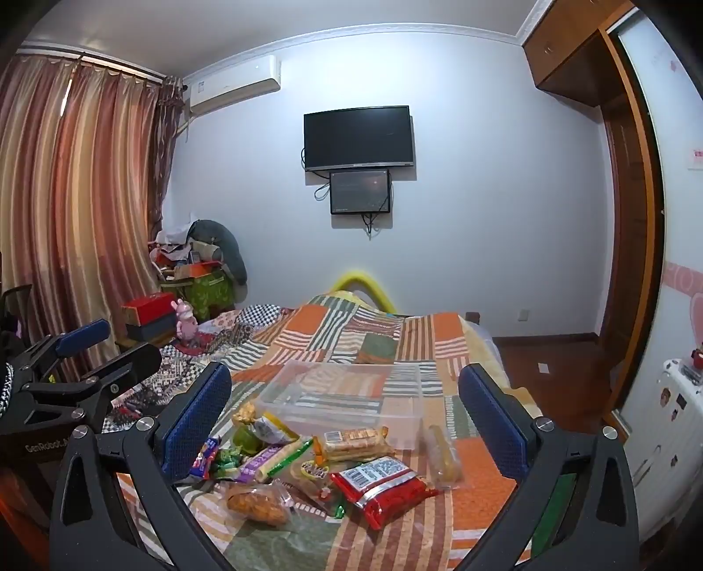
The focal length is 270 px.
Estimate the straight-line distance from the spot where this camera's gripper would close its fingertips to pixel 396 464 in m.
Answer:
0.23

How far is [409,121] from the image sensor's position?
1.48 m

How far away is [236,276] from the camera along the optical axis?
1.93m

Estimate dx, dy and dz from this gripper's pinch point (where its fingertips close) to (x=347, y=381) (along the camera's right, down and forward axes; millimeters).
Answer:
(8, 158, 441)

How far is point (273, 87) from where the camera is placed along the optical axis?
1.59 m

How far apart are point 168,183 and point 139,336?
5.428 ft

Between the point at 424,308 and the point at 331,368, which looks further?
the point at 424,308

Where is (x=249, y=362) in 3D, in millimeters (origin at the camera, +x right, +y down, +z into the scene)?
(-284, 214, 771)

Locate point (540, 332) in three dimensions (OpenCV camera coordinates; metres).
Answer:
(1.556, 0.320, 1.711)

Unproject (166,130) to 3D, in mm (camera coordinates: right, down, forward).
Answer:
(-1545, -1415, 1683)

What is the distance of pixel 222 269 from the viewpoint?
6.197 ft

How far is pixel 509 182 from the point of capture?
1.50 meters

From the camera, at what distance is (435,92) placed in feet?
4.68

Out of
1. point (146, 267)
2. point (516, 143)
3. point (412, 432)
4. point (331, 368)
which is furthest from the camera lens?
point (146, 267)

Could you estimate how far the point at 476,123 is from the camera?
143.3 centimetres

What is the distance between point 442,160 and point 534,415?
1.65 metres

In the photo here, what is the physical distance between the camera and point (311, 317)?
3.385ft

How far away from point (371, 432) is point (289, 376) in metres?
0.23

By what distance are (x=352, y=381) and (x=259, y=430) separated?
10.42 inches

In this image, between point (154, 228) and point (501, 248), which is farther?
point (154, 228)

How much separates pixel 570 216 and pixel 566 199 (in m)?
0.13

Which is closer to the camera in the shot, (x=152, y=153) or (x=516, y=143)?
(x=516, y=143)

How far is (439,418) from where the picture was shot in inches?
16.25

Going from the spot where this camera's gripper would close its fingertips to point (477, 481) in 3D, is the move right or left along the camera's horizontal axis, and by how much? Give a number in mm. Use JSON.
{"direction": "right", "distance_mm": 170}

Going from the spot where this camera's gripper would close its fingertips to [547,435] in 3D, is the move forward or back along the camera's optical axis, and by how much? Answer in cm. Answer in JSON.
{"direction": "back", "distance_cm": 7.3}

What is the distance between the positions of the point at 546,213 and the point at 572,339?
1.08 metres

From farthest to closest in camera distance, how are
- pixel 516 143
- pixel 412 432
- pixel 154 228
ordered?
pixel 154 228 > pixel 516 143 > pixel 412 432
